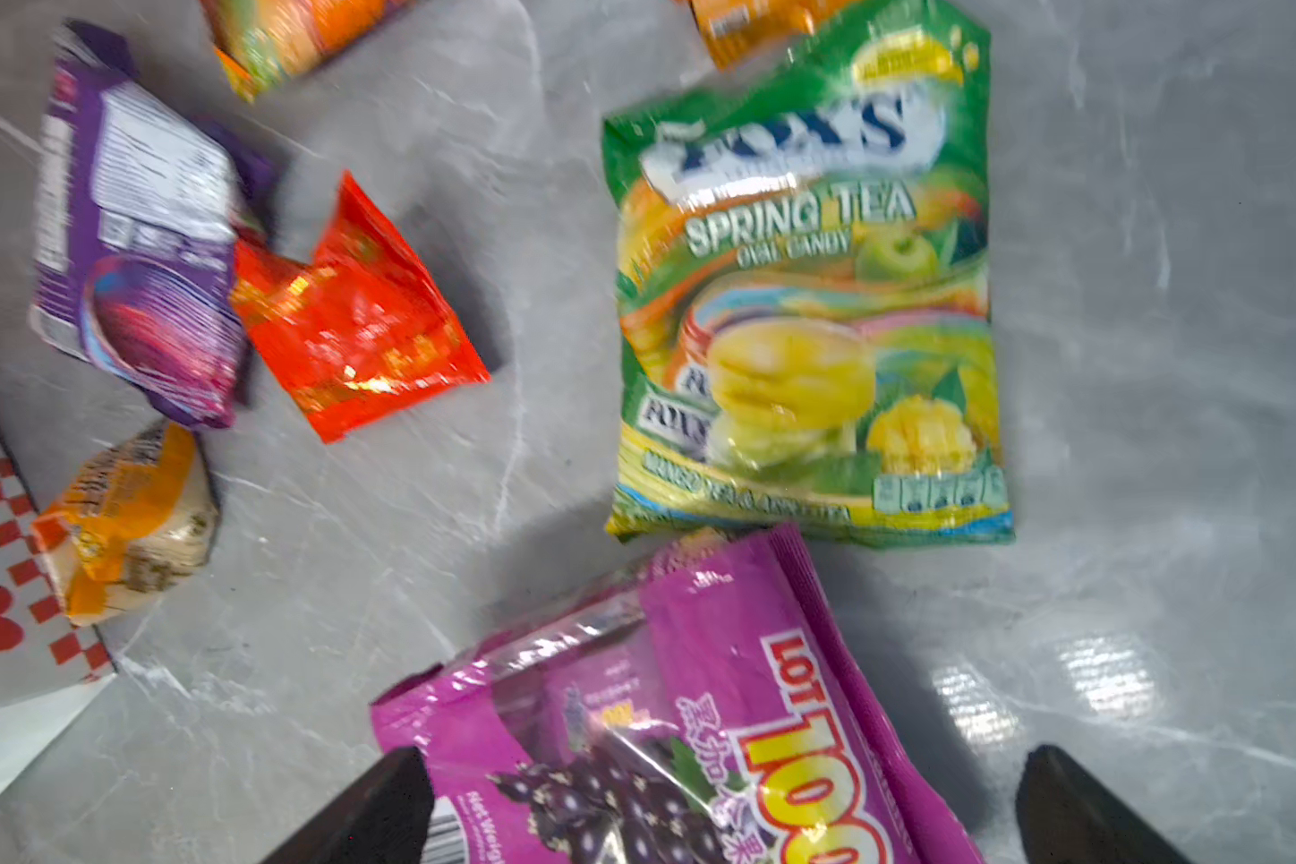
If the camera had to dodge the purple packet @ [148, 187], which way should it dodge, left or right?
a. right
b. left
Answer: a.
Does the magenta packet @ [691, 825] fall short of being as far from the camera as the small red packet @ [351, 321]?
a. yes
b. no
Answer: a.
With columns numbered from the right edge, is the column shift that would bring the small red packet @ [351, 321] to the centre negative or positive?
a. positive
b. negative
Answer: b.
Looking from the camera, where would a wedge on the small red packet @ [351, 321] stop it from drifting sideways into the magenta packet @ [691, 825], left or right?
a. left
b. right
Answer: b.
If you packed items into a bag while scanning the picture left to right, would the purple packet @ [148, 187] go in after the magenta packet @ [691, 825]?
a. no
b. yes
Answer: a.
